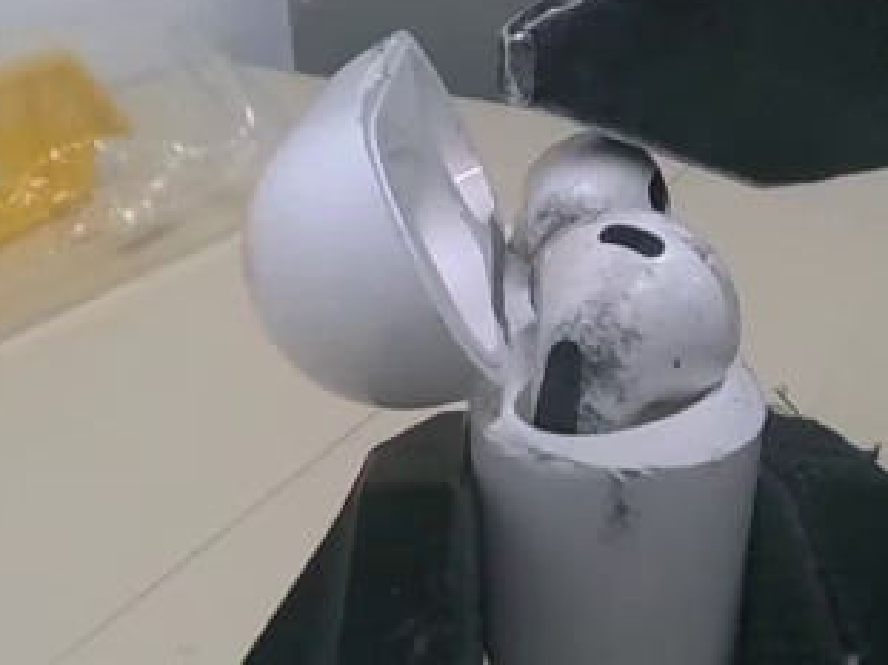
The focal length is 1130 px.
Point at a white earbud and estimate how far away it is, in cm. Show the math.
Position in the image: (635, 301)
Endpoints: (538, 323), (738, 319)
Size in the image = sqrt((738 - 538)^2 + (323 - 319)^2) = 200 px
Actual size: about 1.3 cm
Depth = focal length * actual size / size in the image = 1130 * 1.3 / 200 = 7.3 cm
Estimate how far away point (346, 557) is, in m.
0.070
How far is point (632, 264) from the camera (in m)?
0.073
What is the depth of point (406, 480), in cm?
7.6
